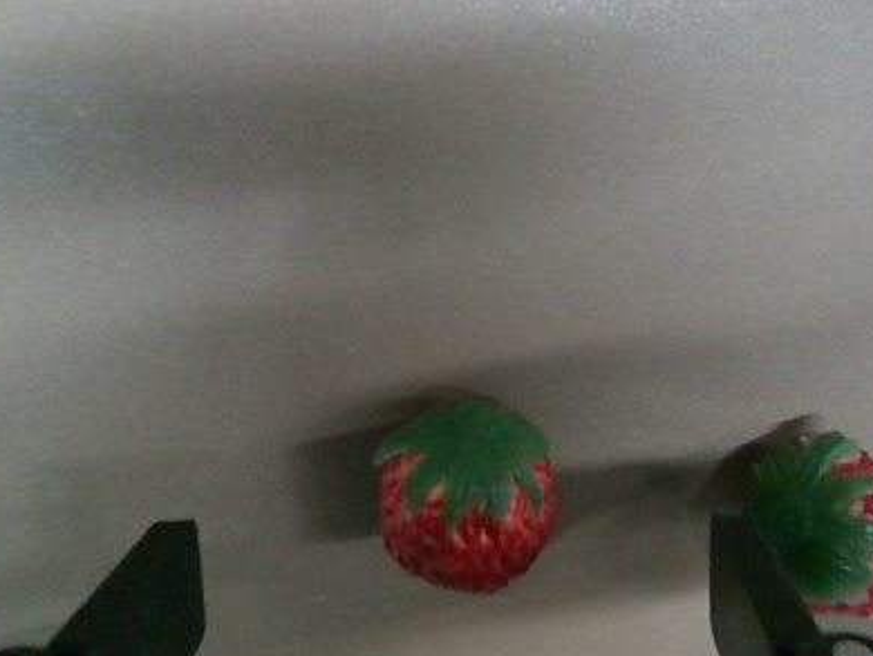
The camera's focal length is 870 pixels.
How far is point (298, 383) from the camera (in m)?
0.16
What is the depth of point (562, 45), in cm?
14.9
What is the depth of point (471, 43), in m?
0.15
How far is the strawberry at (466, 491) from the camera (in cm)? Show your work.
Physical span: about 3.1 cm
Opposite edges: (458, 400), (476, 590)
Apparent span = sqrt((476 - 458)^2 + (590 - 400)^2) = 191 px
Depth = focal length * physical span / apparent span = 870 * 3.1 / 191 = 14.1 cm
